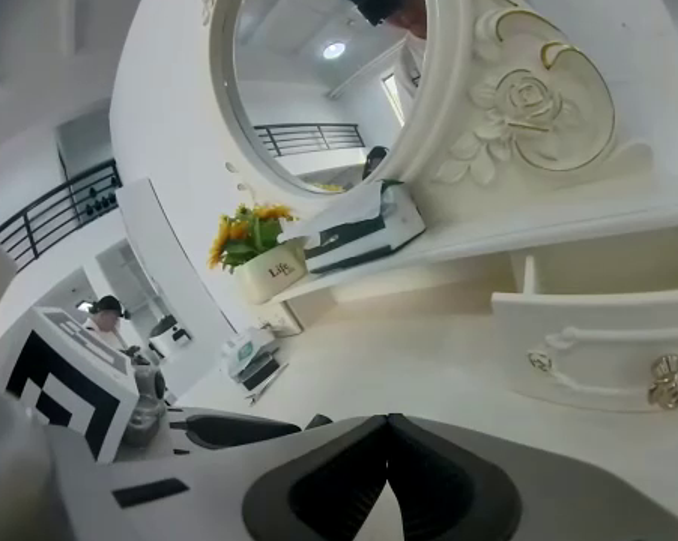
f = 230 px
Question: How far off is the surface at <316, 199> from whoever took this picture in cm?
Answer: 41.2

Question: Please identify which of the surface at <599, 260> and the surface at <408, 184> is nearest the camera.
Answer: surface at <599, 260>

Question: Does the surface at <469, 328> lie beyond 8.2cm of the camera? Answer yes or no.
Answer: yes

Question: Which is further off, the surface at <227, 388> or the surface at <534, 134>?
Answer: surface at <227, 388>

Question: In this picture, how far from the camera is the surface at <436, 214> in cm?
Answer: 27.8

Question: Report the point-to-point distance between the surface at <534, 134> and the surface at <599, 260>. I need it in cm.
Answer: 15.0

